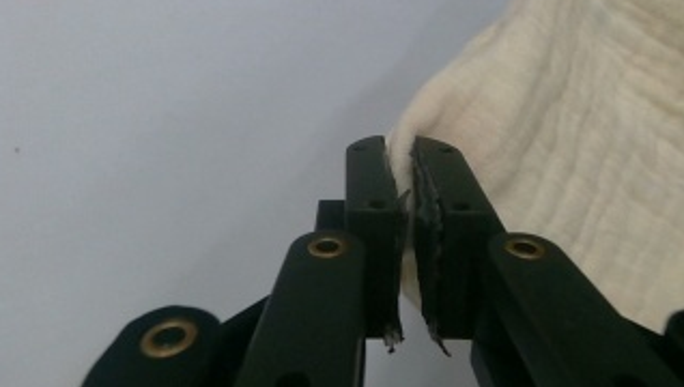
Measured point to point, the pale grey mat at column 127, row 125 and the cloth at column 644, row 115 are 9 inches apart.
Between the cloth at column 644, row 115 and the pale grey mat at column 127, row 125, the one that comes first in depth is the cloth.
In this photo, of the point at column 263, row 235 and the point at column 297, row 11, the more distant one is the point at column 297, row 11.
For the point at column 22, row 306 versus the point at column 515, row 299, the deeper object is the point at column 22, row 306.
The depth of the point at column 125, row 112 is 9 inches.
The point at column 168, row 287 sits 7 inches from the camera.
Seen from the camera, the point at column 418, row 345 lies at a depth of 7 inches.
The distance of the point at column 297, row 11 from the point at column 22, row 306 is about 7 inches.
